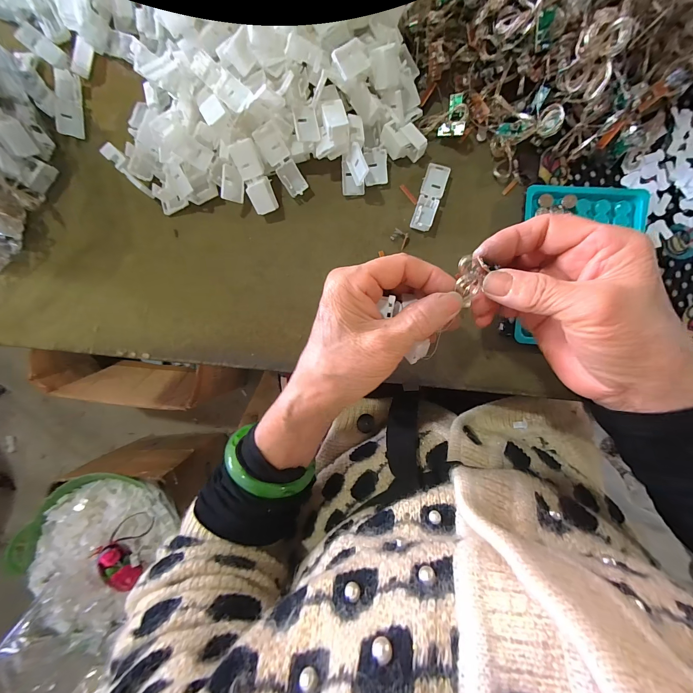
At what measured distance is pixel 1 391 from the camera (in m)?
1.057

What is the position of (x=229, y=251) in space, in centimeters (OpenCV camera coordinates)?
(-10.9, -8.9, 28.8)

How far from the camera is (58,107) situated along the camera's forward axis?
0.928 ft

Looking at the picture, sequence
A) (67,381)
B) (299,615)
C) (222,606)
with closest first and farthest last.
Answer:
1. (299,615)
2. (222,606)
3. (67,381)

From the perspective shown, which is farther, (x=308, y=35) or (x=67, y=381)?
(x=67, y=381)

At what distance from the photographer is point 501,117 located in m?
0.263

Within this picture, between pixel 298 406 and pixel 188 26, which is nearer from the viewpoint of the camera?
pixel 298 406

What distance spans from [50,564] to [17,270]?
725mm

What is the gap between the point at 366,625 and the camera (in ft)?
0.454

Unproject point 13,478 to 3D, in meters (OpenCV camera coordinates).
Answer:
(-1.128, 0.448, 1.047)

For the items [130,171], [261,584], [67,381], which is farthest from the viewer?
[67,381]

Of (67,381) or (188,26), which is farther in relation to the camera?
(67,381)

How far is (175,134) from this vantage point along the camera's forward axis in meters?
0.253

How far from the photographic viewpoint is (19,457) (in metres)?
1.042

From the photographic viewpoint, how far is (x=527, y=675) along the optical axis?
113 millimetres

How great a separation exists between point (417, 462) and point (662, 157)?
327 mm

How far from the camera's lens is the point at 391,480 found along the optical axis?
286 mm

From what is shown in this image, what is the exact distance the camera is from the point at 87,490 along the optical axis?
0.737m

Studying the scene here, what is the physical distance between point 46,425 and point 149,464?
1.643ft

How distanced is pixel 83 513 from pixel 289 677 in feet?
2.798

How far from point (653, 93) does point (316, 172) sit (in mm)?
254

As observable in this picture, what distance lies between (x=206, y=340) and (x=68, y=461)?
1.097 m

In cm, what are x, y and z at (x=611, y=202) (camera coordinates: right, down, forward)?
(21.9, -11.9, 25.5)
